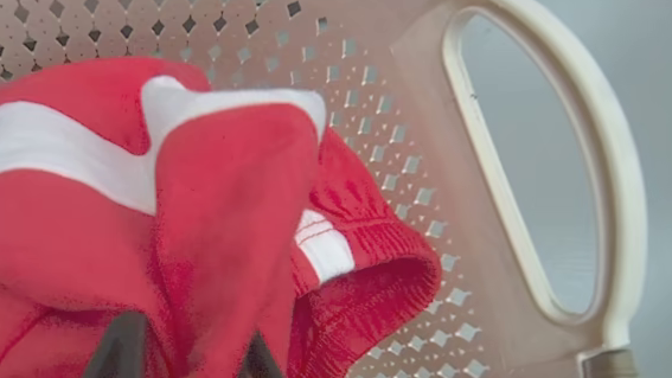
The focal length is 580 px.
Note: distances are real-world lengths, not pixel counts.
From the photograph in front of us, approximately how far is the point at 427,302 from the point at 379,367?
0.051 m

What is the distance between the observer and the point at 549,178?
354 millimetres

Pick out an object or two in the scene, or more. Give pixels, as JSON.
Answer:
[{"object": "red clothes", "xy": [51, 223]}]

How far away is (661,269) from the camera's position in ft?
1.187

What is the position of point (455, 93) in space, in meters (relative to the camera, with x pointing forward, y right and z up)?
(0.167, 0.030, 0.025)

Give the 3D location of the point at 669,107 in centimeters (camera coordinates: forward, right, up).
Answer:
(40.8, 19.6, 4.8)

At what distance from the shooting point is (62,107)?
0.413ft

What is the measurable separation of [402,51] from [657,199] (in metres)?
0.262

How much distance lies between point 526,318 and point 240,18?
0.414 feet

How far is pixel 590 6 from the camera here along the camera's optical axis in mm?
417

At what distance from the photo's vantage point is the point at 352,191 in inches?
6.17

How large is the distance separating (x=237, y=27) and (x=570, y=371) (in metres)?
0.141

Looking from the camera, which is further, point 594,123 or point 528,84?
point 528,84

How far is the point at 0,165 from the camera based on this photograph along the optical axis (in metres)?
0.104

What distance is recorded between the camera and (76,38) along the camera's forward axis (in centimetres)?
19.2

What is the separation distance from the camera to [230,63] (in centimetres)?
21.4
